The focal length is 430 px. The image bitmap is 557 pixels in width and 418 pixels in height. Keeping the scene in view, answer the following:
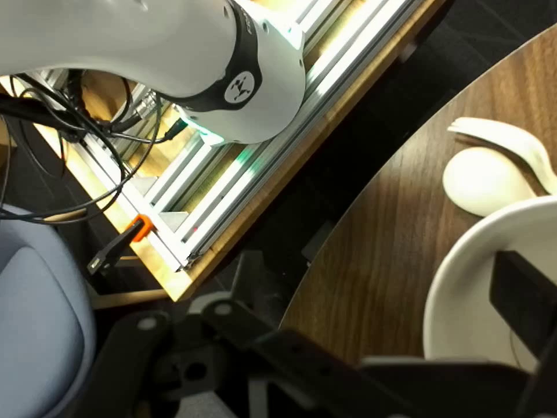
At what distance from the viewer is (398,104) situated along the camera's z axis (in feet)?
3.844

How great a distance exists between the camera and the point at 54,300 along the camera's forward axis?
125.9 cm

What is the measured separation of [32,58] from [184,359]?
27.9cm

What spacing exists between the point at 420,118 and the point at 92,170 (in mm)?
854

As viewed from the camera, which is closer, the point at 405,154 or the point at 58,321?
the point at 405,154

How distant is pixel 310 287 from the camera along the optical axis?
0.924 ft

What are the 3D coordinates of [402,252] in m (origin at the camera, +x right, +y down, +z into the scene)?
(0.077, 0.027, 0.258)

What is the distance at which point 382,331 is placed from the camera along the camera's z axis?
0.861ft

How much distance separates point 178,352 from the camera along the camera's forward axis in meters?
0.110

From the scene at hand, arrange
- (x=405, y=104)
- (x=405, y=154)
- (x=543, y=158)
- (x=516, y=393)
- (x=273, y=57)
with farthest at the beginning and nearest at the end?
(x=405, y=104)
(x=273, y=57)
(x=405, y=154)
(x=543, y=158)
(x=516, y=393)

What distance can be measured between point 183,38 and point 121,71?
0.185 feet

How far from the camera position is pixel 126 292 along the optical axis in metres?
1.452

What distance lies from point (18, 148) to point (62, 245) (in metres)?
0.659

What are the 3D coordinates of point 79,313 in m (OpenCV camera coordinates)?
(-0.563, 0.297, 1.234)

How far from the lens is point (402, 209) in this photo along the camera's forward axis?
0.258 meters

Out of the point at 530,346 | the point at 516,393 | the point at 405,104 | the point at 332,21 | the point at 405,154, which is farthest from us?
the point at 405,104

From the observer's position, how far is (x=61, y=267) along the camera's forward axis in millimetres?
1279

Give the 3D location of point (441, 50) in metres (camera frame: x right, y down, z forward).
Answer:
(0.442, -0.430, 1.137)

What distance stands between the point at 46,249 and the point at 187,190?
0.935 meters

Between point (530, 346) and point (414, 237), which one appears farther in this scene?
point (414, 237)

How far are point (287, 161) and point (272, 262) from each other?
816mm

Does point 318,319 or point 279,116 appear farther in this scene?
point 279,116

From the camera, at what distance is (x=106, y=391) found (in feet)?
0.283
